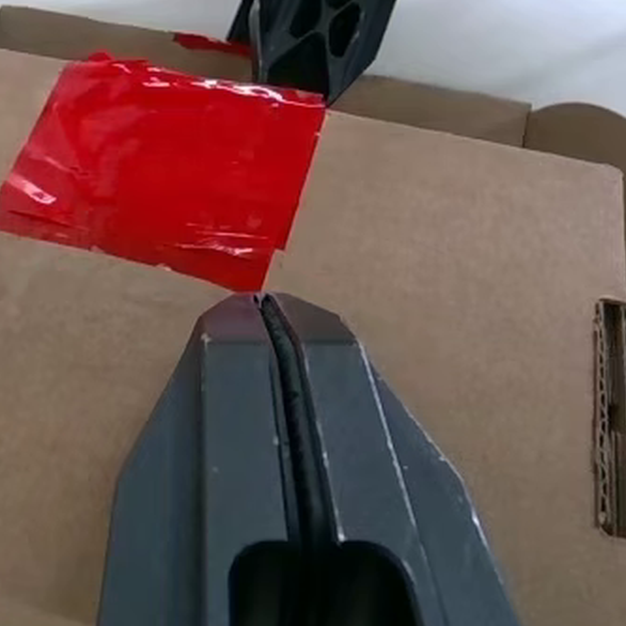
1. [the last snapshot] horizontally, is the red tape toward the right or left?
left
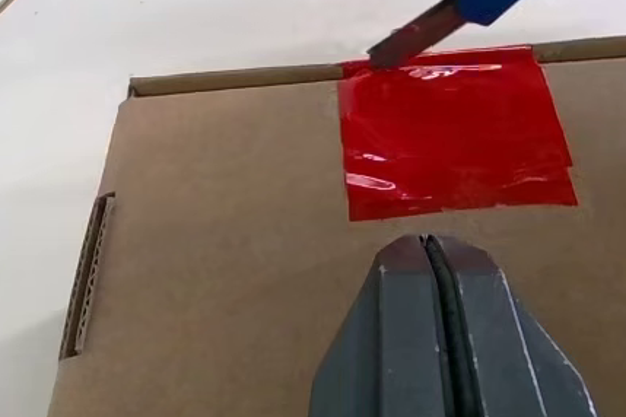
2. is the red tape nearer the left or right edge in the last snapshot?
right
